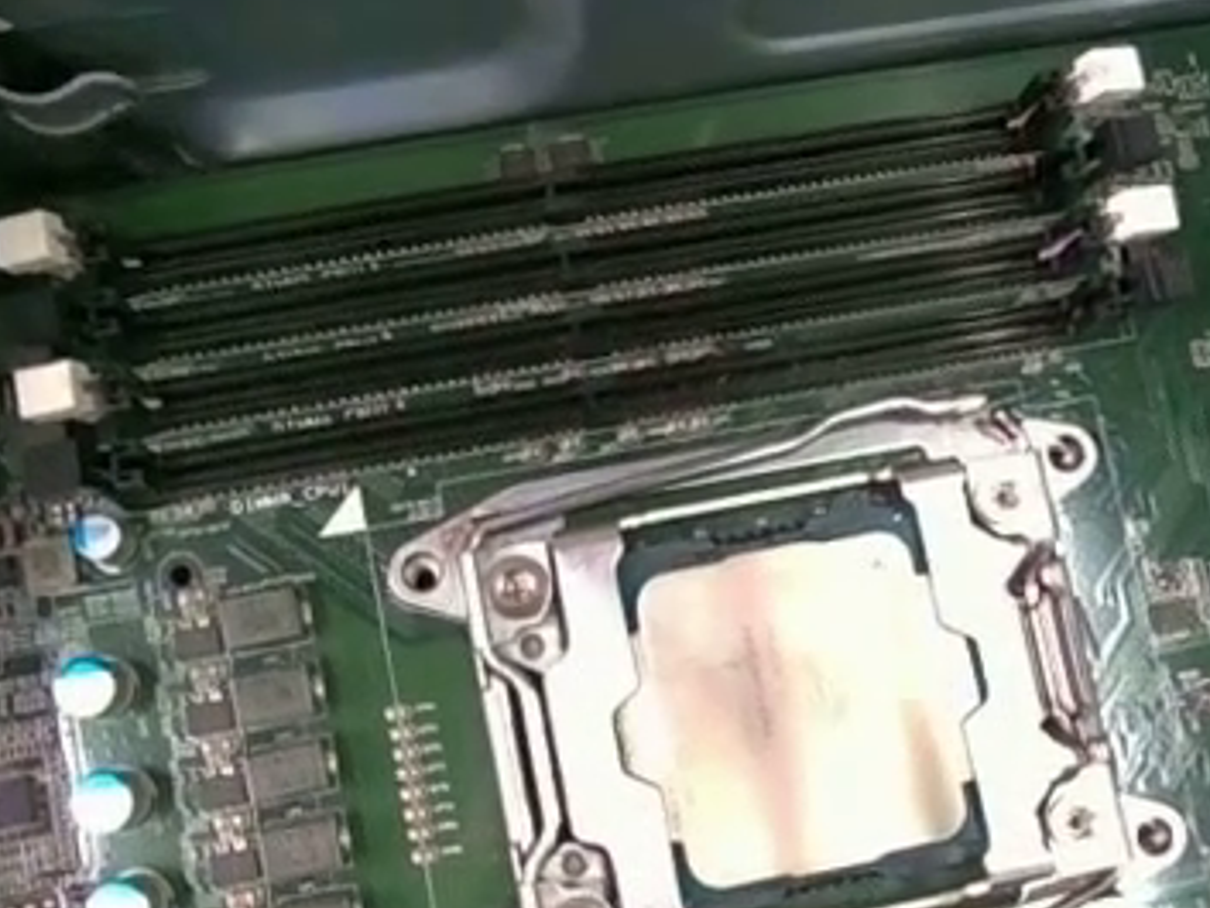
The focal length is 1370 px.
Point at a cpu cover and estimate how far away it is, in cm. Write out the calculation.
Position in the image: (553, 745)
Endpoints: (499, 778), (1077, 643)
Apparent size = sqrt((1077 - 499)**2 + (778 - 643)**2) = 594 px
Actual size ~ 8.2 cm
Depth = focal length * actual size / apparent size = 1370 * 8.2 / 594 = 18.9 cm
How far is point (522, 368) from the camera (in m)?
0.19
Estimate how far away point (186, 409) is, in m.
0.18
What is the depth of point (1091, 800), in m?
0.19
